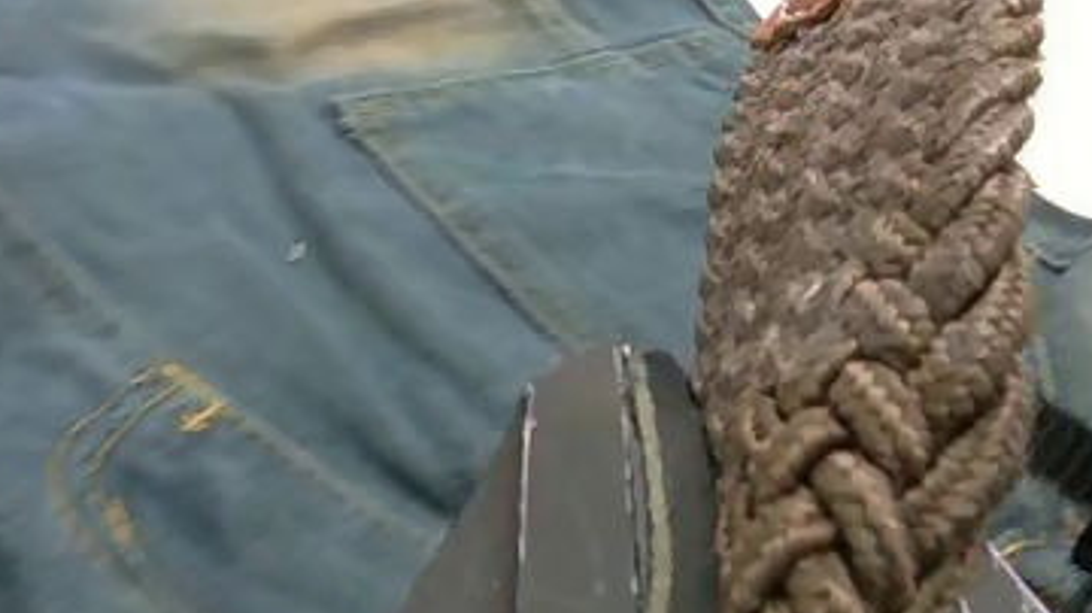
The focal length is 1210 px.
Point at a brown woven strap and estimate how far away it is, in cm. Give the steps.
Pixel: (866, 289)
Opposite edges: (709, 429), (1021, 456)
Size in pixels = √((1021 − 709)² + (456 − 429)²) = 313 px
True size ≈ 1.8 cm
Depth = focal length × true size ÷ size in pixels = 1210 × 1.8 ÷ 313 = 7.0 cm
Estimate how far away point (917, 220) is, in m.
0.068
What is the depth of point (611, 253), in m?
0.311
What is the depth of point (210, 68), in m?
0.344
